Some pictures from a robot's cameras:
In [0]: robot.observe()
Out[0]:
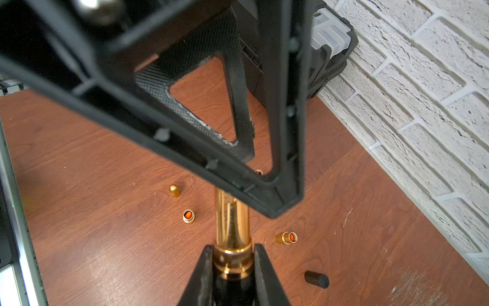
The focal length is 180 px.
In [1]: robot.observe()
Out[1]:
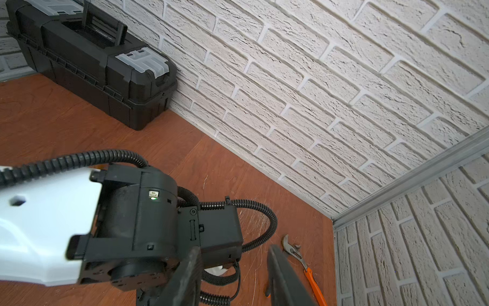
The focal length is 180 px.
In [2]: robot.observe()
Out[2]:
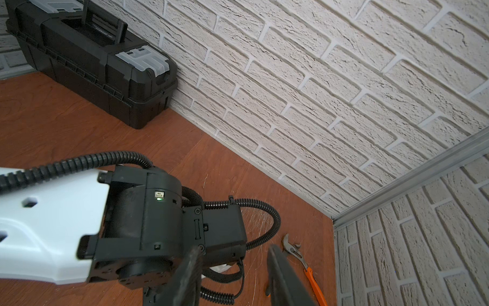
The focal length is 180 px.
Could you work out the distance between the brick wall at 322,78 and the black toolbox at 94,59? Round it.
24 inches
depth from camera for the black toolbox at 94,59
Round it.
18 inches
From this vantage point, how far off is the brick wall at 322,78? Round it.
20 inches
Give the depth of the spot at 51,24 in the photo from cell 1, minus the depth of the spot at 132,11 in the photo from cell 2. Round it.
-6 inches
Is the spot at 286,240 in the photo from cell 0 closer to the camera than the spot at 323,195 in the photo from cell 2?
yes
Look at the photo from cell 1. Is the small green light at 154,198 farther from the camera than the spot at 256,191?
no
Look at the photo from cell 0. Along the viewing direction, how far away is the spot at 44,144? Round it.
14 inches
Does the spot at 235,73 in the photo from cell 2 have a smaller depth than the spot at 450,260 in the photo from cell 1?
no
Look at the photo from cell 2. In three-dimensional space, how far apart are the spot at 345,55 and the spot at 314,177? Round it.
15 inches
